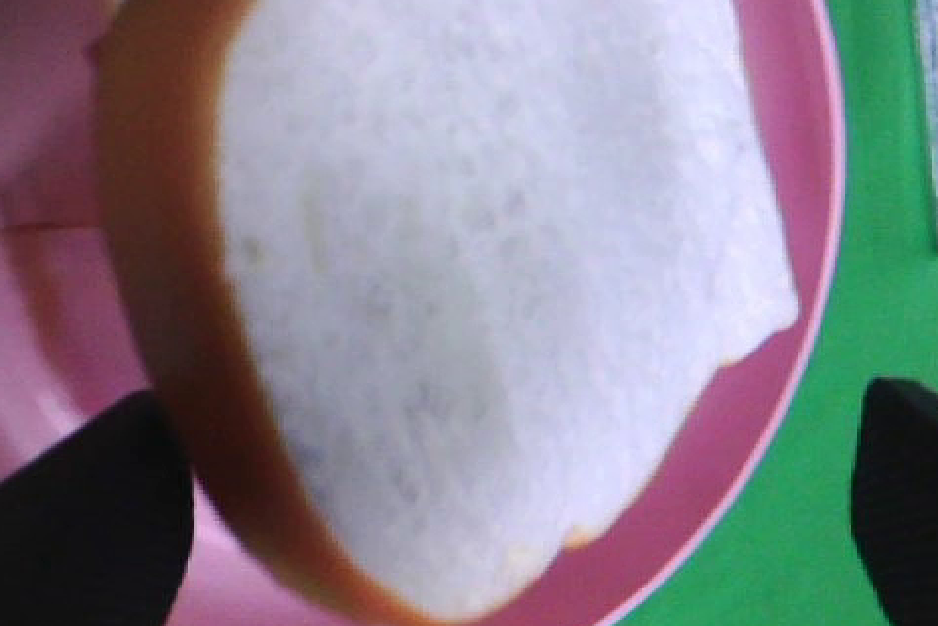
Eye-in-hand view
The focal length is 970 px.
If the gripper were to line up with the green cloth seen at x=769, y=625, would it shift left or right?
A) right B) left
A
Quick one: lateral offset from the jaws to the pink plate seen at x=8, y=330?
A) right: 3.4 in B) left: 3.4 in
B
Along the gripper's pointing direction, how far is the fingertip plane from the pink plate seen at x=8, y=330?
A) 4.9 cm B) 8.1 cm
A
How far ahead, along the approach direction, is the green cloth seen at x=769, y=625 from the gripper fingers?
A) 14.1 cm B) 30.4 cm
A
